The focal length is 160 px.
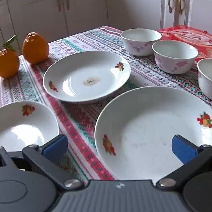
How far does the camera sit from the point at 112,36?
0.53 meters

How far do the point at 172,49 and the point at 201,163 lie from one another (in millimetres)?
358

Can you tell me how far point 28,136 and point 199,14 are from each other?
2.904 ft

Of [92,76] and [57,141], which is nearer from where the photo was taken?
[57,141]

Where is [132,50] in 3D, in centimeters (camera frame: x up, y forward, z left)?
(14.0, 39.1, -6.7)

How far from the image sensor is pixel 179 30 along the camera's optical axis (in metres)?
0.58

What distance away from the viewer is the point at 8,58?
364mm

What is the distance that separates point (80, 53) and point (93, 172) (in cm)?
28.4

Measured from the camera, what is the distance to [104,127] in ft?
0.73

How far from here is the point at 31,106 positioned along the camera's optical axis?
0.866ft

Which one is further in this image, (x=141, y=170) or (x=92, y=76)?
(x=92, y=76)

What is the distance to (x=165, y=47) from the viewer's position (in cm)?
36.3

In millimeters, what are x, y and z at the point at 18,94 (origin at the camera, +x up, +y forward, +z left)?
(25, 338, 205)

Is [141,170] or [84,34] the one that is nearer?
[141,170]

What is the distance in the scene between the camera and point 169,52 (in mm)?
366

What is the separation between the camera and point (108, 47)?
467 mm

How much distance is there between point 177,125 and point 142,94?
7.6 cm
